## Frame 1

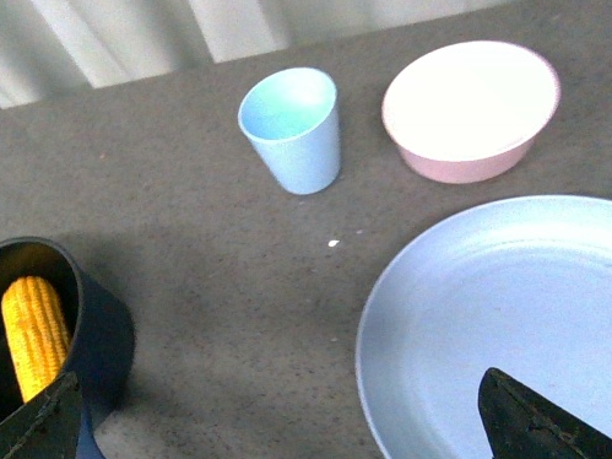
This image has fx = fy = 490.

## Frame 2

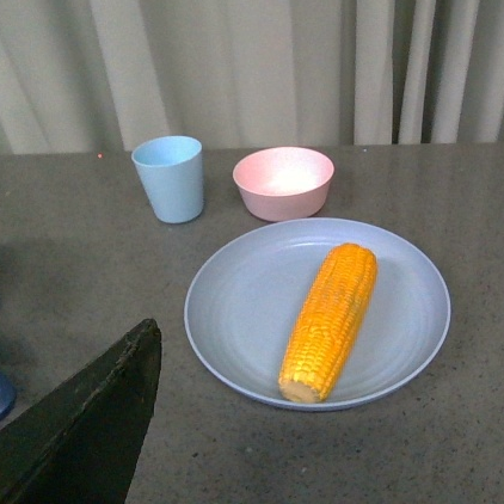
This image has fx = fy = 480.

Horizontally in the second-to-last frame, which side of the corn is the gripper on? right
